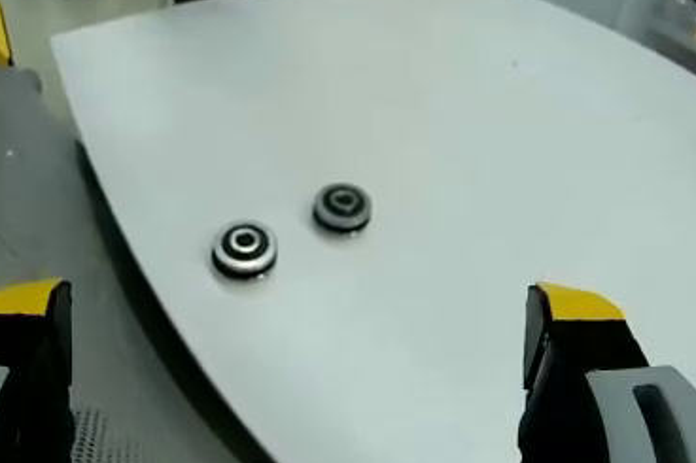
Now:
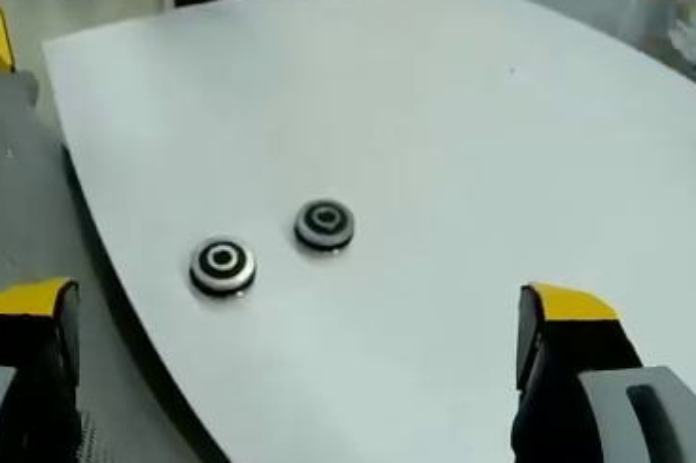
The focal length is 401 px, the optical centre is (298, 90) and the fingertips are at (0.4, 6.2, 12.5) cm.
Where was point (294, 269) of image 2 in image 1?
[313, 252]
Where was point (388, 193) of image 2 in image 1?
[401, 179]
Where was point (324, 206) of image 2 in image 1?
[341, 190]
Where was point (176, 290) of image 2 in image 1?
[198, 272]
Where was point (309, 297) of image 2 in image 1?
[327, 282]
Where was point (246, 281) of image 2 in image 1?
[268, 264]
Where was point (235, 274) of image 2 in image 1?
[257, 257]
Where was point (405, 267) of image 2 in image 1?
[420, 250]
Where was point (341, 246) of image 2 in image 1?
[359, 228]
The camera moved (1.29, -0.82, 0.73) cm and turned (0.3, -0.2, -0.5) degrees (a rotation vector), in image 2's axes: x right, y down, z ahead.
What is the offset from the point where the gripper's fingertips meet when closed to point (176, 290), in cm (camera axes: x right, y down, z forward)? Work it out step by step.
Match in image 1: (198, 272)
Lens distortion: too large to triangulate
Estimated depth ≈ 23.1 cm
Right of the camera ≈ -7.9 cm
Down from the camera ≈ 13.0 cm
From the fingertips = (right, down, depth) - fingertips = (-7.9, 13.0, 23.1) - (0.4, 6.2, 12.5) = (-8.3, 6.8, 10.6) cm
Between the fingers? no
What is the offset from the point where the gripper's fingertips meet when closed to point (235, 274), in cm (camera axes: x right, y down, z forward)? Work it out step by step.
Match in image 1: (257, 257)
Lens distortion: too large to triangulate
Estimated depth ≈ 22.7 cm
Right of the camera ≈ -3.9 cm
Down from the camera ≈ 11.4 cm
From the fingertips = (right, down, depth) - fingertips = (-3.9, 11.4, 22.7) - (0.4, 6.2, 12.5) = (-4.3, 5.2, 10.2) cm
Between the fingers? no
